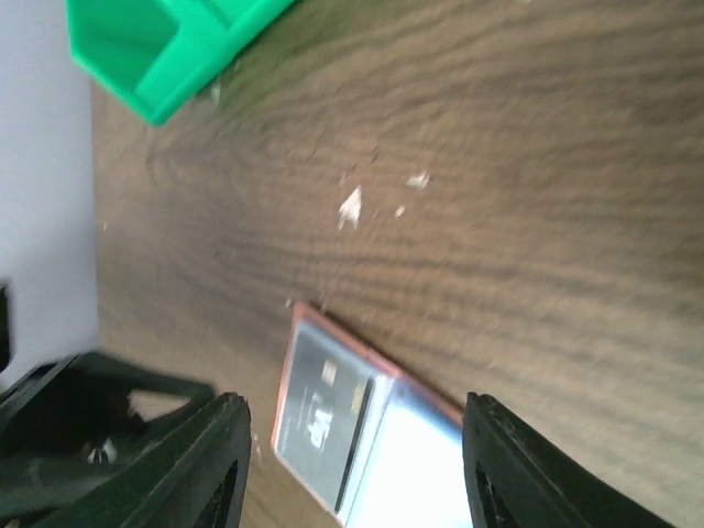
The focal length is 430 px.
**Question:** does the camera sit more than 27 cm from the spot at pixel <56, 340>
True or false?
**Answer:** True.

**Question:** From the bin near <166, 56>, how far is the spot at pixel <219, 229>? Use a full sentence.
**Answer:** The straight-line distance between the bin near <166, 56> and the spot at pixel <219, 229> is 11.7 cm.

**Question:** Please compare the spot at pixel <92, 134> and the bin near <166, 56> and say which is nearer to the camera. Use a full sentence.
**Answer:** Between the spot at pixel <92, 134> and the bin near <166, 56>, the one closer to the camera is the bin near <166, 56>.

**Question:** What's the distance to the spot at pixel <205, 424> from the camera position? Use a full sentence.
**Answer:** Relative to the camera, the spot at pixel <205, 424> sits at a depth of 7.6 cm.

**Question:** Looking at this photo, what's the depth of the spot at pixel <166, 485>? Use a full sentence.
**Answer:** Seen from the camera, the spot at pixel <166, 485> lies at a depth of 5.9 cm.

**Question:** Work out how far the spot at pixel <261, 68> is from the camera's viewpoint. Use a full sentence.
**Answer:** Measured from the camera, the spot at pixel <261, 68> is 26.2 cm away.

